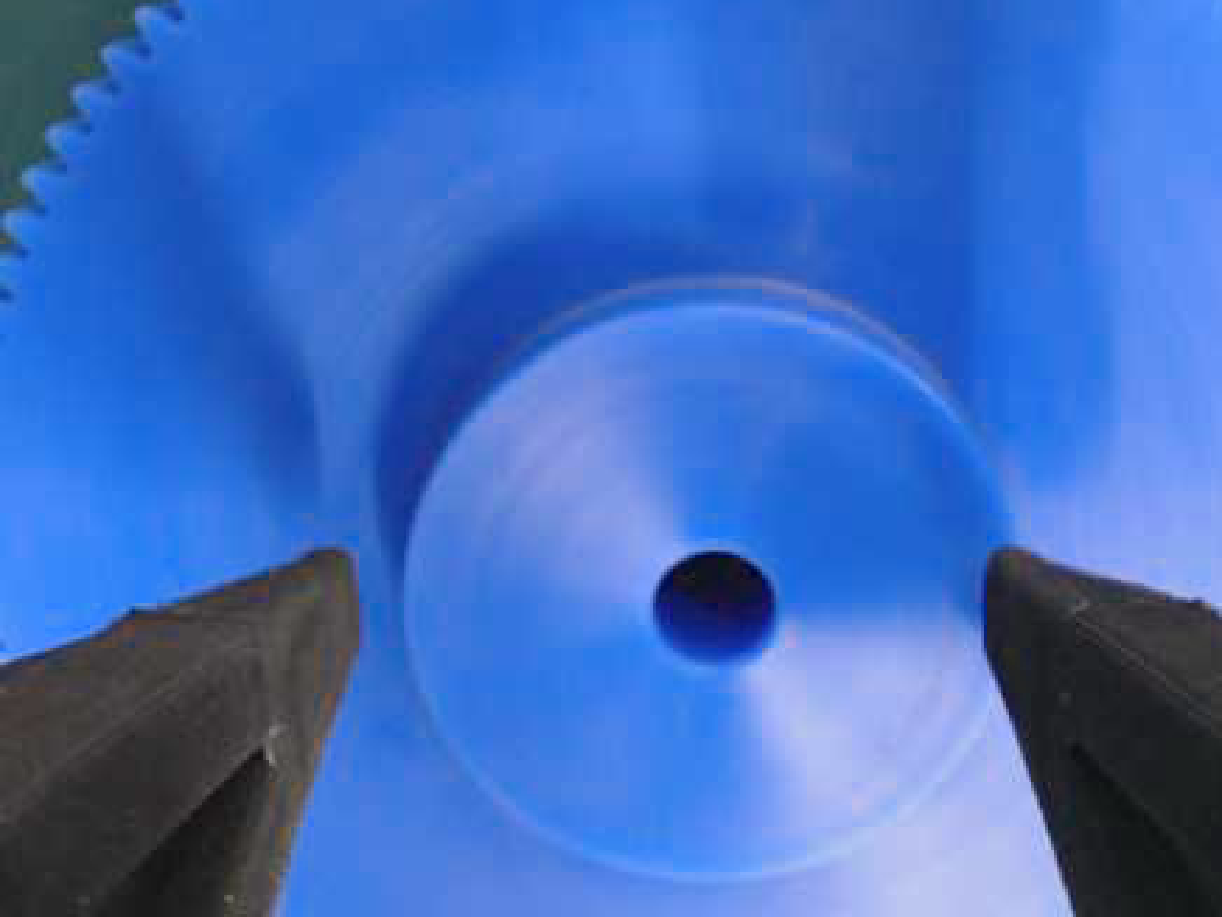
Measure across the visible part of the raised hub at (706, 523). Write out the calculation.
True size ≈ 6.2 cm
Endpoints: (671, 872), (732, 281)
Size in the image = √((732 − 671)² + (872 − 281)²) = 594 px
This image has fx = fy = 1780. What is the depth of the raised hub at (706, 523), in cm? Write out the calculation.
Distance from the camera = focal length × true size ÷ size in the image = 1780 × 6.2 ÷ 594 = 18.6 cm
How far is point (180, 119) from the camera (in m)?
0.171
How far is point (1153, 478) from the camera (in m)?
0.185
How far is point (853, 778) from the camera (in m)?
0.185
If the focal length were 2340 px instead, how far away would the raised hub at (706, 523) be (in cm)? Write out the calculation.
Distance from the camera = focal length × true size ÷ size in the image = 2340 × 6.2 ÷ 594 = 24.4 cm
